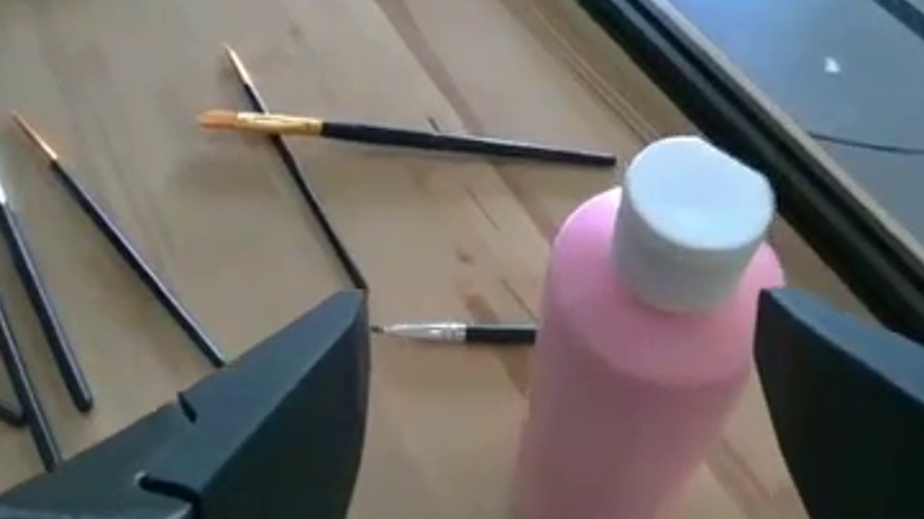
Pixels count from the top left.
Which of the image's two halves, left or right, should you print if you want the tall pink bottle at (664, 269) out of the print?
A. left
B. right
A. left
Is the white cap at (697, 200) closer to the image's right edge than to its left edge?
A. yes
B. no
A. yes
